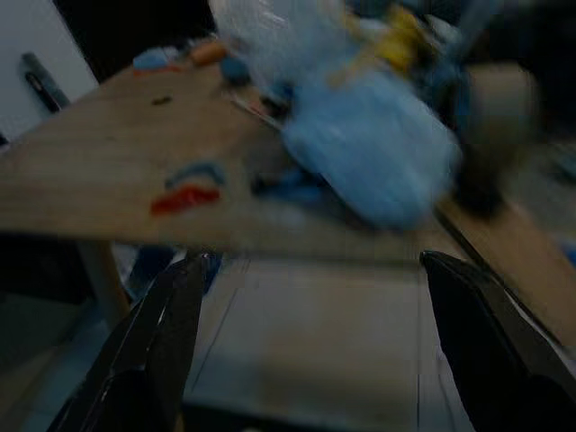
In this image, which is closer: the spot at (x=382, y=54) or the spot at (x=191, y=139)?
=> the spot at (x=382, y=54)
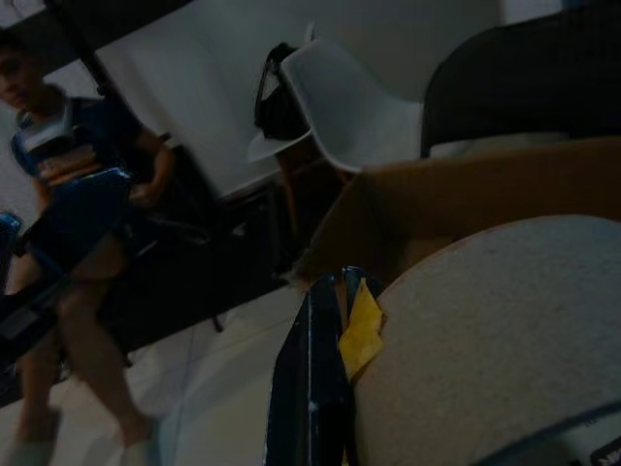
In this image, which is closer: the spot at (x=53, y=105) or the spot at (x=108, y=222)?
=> the spot at (x=108, y=222)
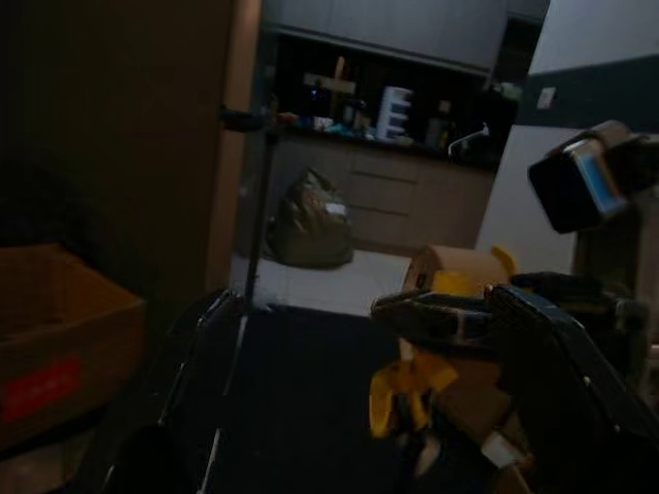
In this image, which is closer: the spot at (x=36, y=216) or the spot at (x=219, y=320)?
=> the spot at (x=219, y=320)
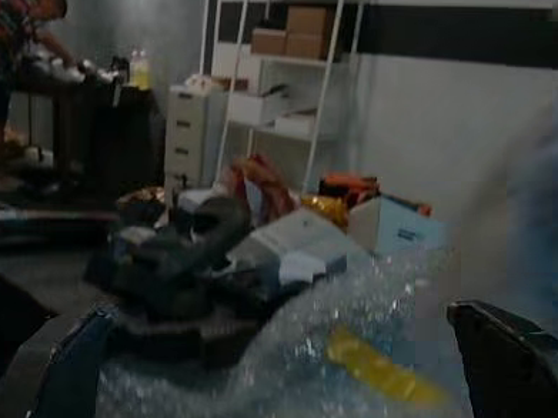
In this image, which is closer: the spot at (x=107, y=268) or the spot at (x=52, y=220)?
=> the spot at (x=107, y=268)
